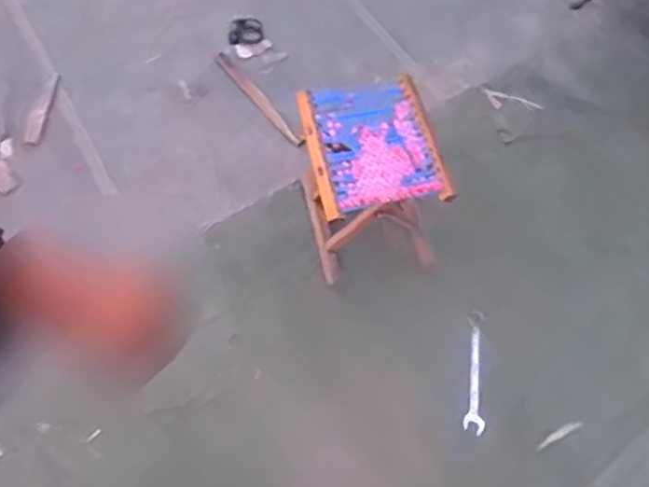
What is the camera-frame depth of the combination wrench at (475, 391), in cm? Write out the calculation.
Edges: (474, 312), (473, 434)
Physical span across the line of sight ≈ 24.7 cm
Apparent span = √((474 - 473)² + (434 - 312)²) = 122 px
Focal length ≈ 650 px
Distance = focal length · physical span / apparent span = 650 · 24.7 / 122 = 131.6 cm
